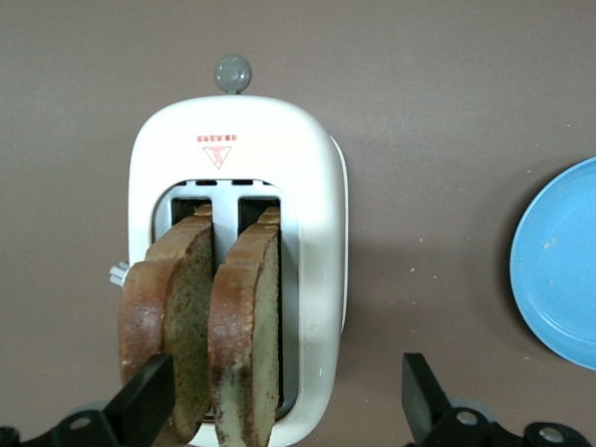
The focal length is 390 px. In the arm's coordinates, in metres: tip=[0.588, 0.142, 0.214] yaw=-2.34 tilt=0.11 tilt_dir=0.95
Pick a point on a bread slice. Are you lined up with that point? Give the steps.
Bread slice: pixel (244, 308)
Going straight down, the gripper lands at: (308, 308)
Error right in the image ≈ -0.018 m
Error up in the image ≈ 0.023 m
Image right, in the arm's axes = (cos(yaw), sin(yaw)) = (cos(-2.34), sin(-2.34)) = (-0.696, -0.718)
Image up, in the arm's axes = (-sin(yaw), cos(yaw)) = (0.718, -0.696)
Move = error right × image right + error up × image up = -0.018 × (-0.696, -0.718) + 0.023 × (0.718, -0.696) = (0.029, -0.003) m
Goal = tip + move = (0.588, 0.142) + (0.029, -0.003) = (0.617, 0.139) m
Distance to move = √(0.029² + (-0.003)²) = 0.029 m
Lined up (within 0.02 m)? 0.029 ≥ 0.02, so no
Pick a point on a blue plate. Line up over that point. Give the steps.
Blue plate: pixel (572, 243)
Going straight down, the gripper lands at: (308, 308)
Error right in the image ≈ 0.225 m
Error up in the image ≈ 0.010 m
Image right, in the arm's axes = (cos(yaw), sin(yaw)) = (cos(-2.34), sin(-2.34)) = (-0.696, -0.718)
Image up, in the arm's axes = (-sin(yaw), cos(yaw)) = (0.718, -0.696)
Move = error right × image right + error up × image up = 0.225 × (-0.696, -0.718) + 0.010 × (0.718, -0.696) = (-0.149, -0.169) m
Goal = tip + move = (0.588, 0.142) + (-0.149, -0.169) = (0.439, -0.027) m
Distance to move = √((-0.149)² + (-0.169)²) = 0.225 m
Lined up already (within 0.02 m)? 0.225 ≥ 0.02, so no
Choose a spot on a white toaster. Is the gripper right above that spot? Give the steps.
White toaster: pixel (244, 154)
Going straight down, the gripper lands at: (308, 308)
Error right in the image ≈ -0.035 m
Error up in the image ≈ 0.090 m
Image right, in the arm's axes = (cos(yaw), sin(yaw)) = (cos(-2.34), sin(-2.34)) = (-0.696, -0.718)
Image up, in the arm's axes = (-sin(yaw), cos(yaw)) = (0.718, -0.696)
Move = error right × image right + error up × image up = -0.035 × (-0.696, -0.718) + 0.090 × (0.718, -0.696) = (0.089, -0.038) m
Goal = tip + move = (0.588, 0.142) + (0.089, -0.038) = (0.677, 0.104) m
Distance to move = √(0.089² + (-0.038)²) = 0.097 m
Lined up (within 0.02 m)? 0.097 ≥ 0.02, so no
